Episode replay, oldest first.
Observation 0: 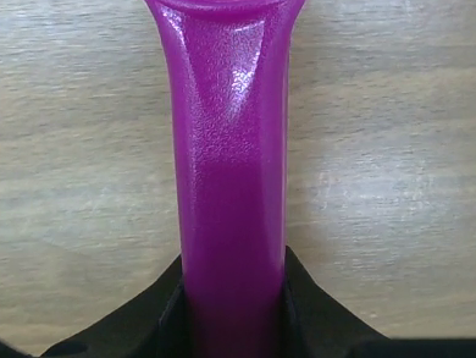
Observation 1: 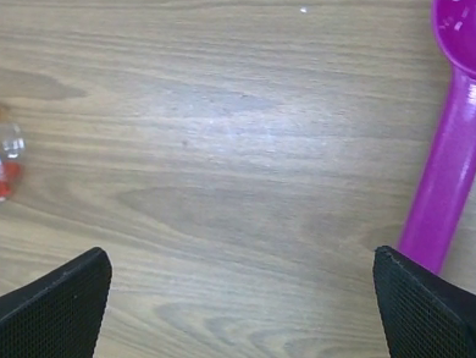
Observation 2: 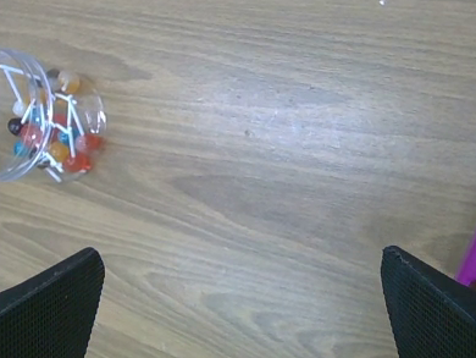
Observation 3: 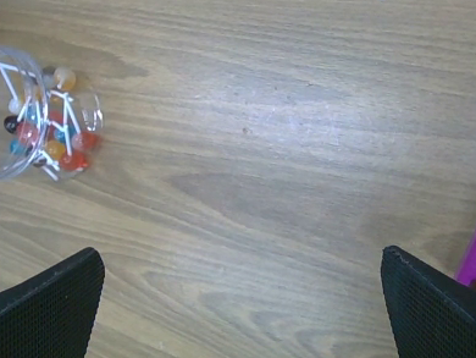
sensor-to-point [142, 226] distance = 32 centimeters
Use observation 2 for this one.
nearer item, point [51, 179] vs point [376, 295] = Point [376, 295]
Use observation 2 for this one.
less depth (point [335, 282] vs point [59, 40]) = Point [335, 282]
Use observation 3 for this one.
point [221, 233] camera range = 29 centimeters
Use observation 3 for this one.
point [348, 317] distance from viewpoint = 25 centimeters
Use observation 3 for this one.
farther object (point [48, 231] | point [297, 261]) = Point [48, 231]
